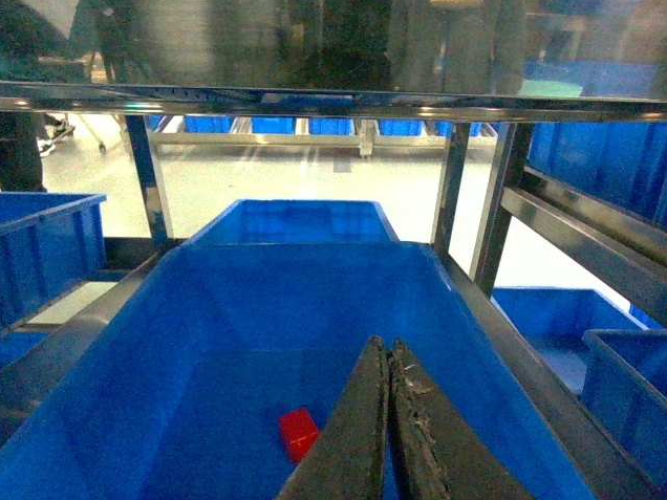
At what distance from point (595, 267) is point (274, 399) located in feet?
1.592

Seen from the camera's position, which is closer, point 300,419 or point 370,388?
point 370,388

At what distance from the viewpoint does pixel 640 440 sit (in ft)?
1.998

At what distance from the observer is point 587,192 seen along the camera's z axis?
73.3cm

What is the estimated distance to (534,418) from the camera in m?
0.264

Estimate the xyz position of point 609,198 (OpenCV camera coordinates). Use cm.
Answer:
(44.9, -8.4, 67.8)

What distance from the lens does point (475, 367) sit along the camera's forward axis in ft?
1.122

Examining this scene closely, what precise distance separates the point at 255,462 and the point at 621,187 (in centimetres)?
66.1

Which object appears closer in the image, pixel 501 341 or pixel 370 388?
pixel 370 388

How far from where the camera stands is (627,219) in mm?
586

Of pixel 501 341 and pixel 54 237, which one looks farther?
pixel 54 237

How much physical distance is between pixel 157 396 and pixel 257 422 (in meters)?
0.113

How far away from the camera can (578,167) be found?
30.05 inches

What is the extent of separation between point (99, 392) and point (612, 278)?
611 millimetres

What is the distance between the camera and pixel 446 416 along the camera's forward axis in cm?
7.3

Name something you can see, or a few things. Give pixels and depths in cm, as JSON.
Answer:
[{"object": "blue box", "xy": [209, 345], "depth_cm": 56.9}]

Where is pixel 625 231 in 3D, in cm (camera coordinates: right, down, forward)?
(41.2, -2.7, 58.7)

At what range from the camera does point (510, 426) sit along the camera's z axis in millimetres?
278
